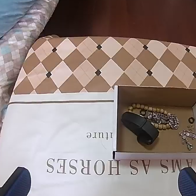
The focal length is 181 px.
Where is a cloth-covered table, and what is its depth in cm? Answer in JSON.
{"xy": [73, 128], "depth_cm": 36.5}
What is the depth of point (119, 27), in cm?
111.5
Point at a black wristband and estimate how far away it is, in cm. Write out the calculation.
Location: (139, 128)
Opposite edges: (124, 112), (154, 141)
Apparent size = √((154 − 124)² + (141 − 112)²) = 42 px
True size ≈ 7.7 cm
Distance from the camera = focal length × true size / apparent size = 181 × 7.7 / 42 = 33.2 cm
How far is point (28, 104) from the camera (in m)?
0.39
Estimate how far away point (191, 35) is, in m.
1.08
